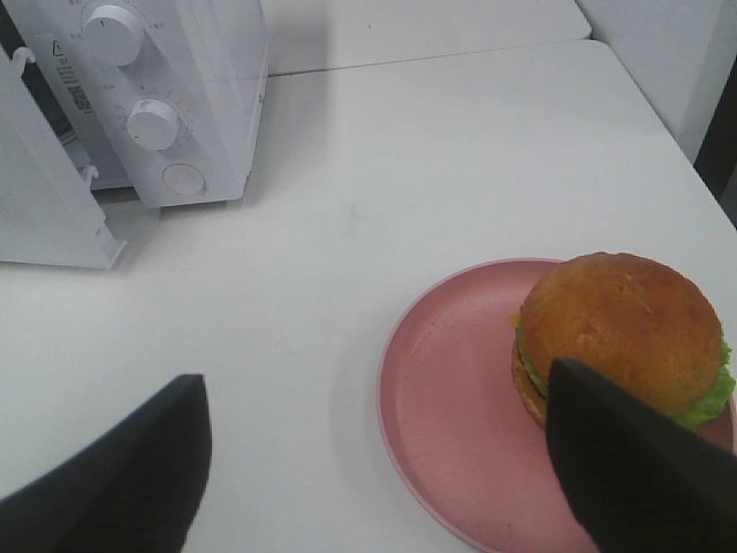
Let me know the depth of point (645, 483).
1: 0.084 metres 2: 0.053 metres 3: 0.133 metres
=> 1
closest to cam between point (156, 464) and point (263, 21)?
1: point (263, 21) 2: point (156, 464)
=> 2
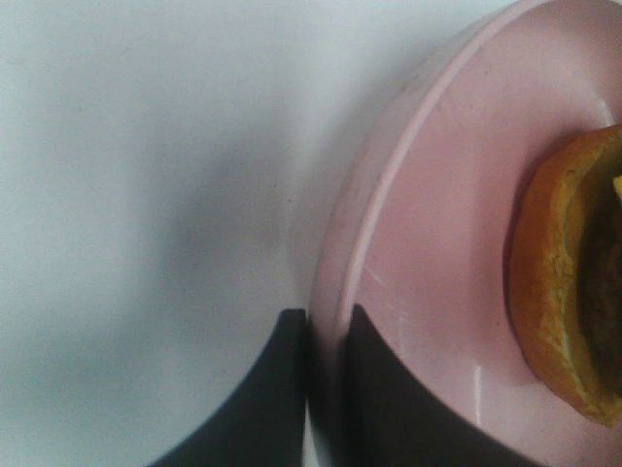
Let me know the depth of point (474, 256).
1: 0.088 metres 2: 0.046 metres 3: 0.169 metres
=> 3
